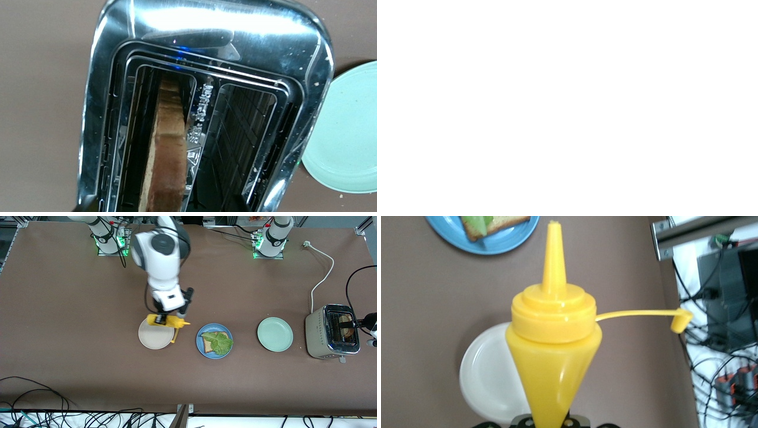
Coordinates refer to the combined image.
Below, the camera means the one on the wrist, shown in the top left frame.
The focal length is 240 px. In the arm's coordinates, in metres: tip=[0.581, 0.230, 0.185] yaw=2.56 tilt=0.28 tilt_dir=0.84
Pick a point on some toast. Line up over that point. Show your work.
Toast: pixel (164, 169)
Where the gripper would land: (165, 201)
Gap right in the picture ≈ 0.004 m
Gap up in the picture ≈ 0.043 m
Picture right, in the arm's axes = (cos(yaw), sin(yaw)) = (cos(2.56), sin(2.56)) = (-0.836, 0.549)
Picture up, in the arm's axes = (-sin(yaw), cos(yaw)) = (-0.549, -0.836)
Move = gap right × picture right + gap up × picture up = 0.004 × (-0.836, 0.549) + 0.043 × (-0.549, -0.836) = (-0.027, -0.034) m
Target = tip + move = (0.581, 0.230) + (-0.027, -0.034) = (0.554, 0.196) m
Distance to move = √((-0.027)² + (-0.034)²) = 0.043 m
Lined up to begin with (within 0.02 m)? 0.043 ≥ 0.02, so no
